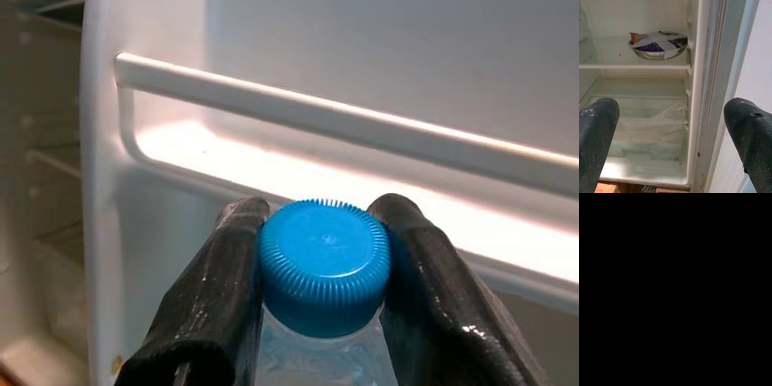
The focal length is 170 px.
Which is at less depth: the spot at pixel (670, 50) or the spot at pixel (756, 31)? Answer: the spot at pixel (756, 31)
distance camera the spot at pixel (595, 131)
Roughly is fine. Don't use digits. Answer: three inches
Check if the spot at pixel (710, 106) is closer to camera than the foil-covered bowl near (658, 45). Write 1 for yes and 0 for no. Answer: 1
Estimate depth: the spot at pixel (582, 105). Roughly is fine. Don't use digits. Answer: twenty-three inches
